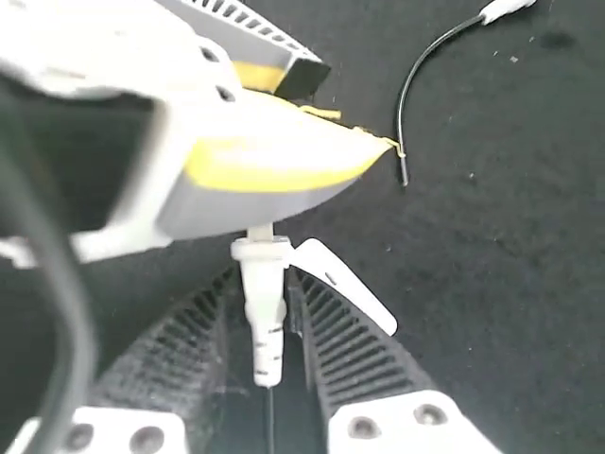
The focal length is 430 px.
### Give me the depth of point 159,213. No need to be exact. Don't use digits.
seven centimetres

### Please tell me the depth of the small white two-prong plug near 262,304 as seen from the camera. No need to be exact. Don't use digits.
twelve centimetres

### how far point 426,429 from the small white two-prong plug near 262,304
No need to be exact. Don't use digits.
six centimetres

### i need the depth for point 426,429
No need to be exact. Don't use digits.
seven centimetres

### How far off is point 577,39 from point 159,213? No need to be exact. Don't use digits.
twenty-eight centimetres

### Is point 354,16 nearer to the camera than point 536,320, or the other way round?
point 536,320

